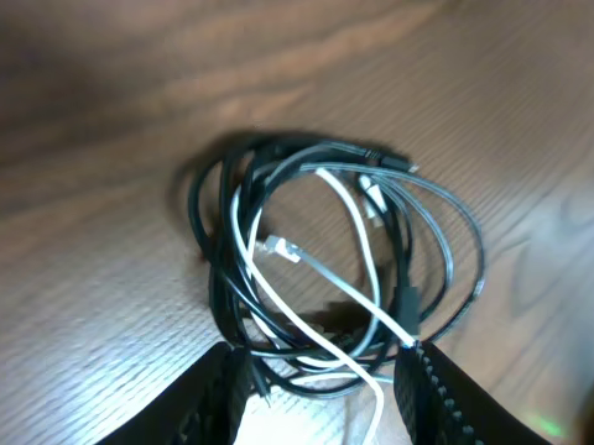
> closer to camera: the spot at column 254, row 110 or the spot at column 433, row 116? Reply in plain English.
The nearer one is the spot at column 254, row 110.
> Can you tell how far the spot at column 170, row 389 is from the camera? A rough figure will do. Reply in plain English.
Close to 7 centimeters.
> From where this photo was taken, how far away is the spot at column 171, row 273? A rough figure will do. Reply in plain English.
It's about 18 centimeters away.
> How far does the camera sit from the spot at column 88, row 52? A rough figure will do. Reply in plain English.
Roughly 17 centimeters.
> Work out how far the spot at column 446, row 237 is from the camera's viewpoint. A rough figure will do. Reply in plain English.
It's about 26 centimeters away.
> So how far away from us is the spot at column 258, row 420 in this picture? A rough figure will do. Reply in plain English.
It's roughly 20 centimeters from the lens.
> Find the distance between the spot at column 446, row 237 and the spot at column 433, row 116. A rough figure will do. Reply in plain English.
I'd say 8 centimeters.
